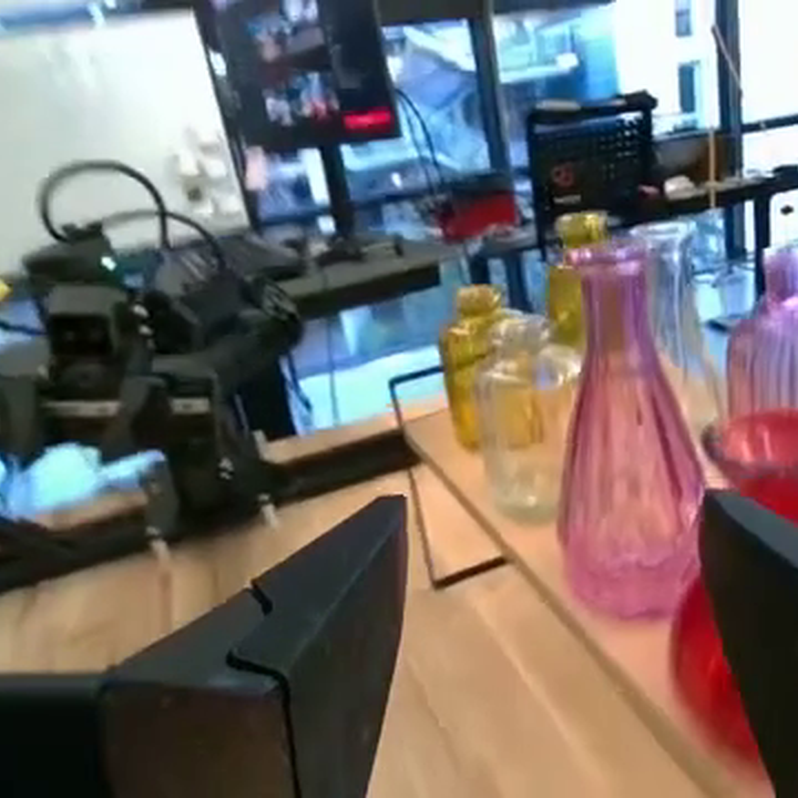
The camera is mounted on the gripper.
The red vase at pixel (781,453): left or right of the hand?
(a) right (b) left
(a) right
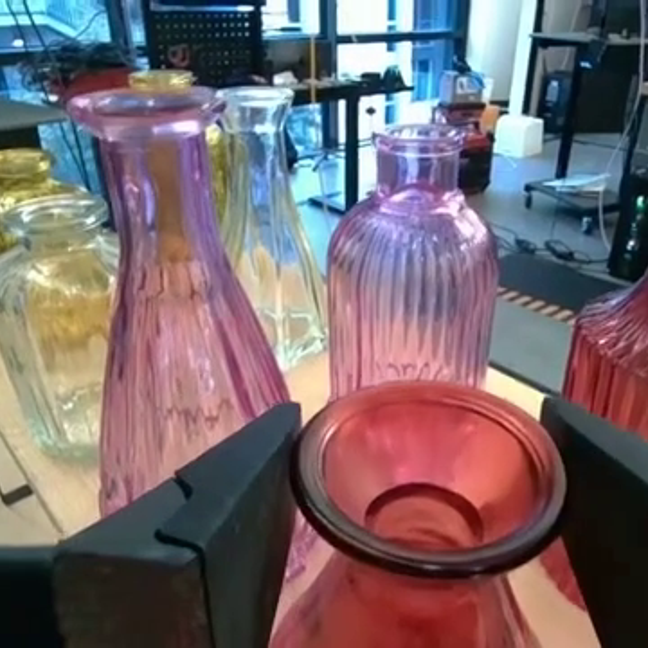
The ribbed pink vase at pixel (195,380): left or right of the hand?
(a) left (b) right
(a) left
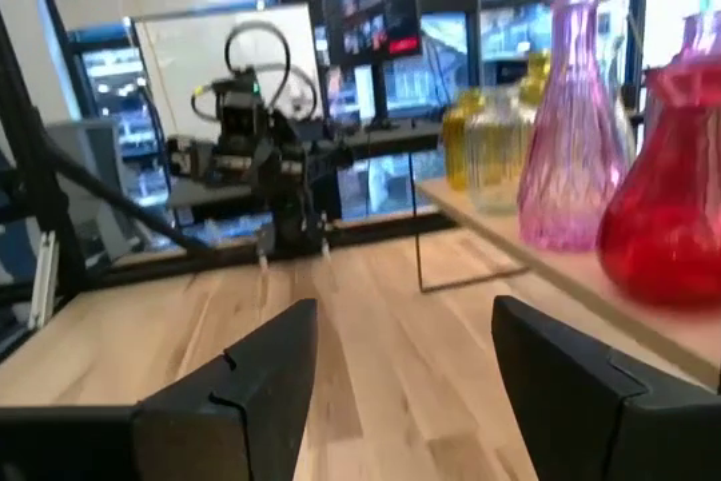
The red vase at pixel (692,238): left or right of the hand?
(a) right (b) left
(a) right
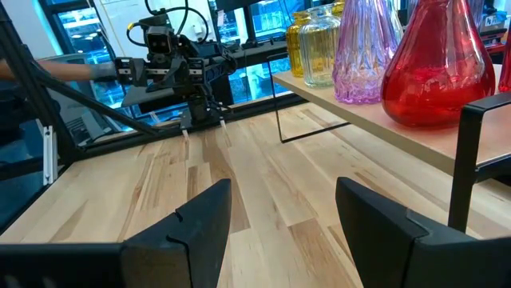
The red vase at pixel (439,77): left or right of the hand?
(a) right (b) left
(a) right
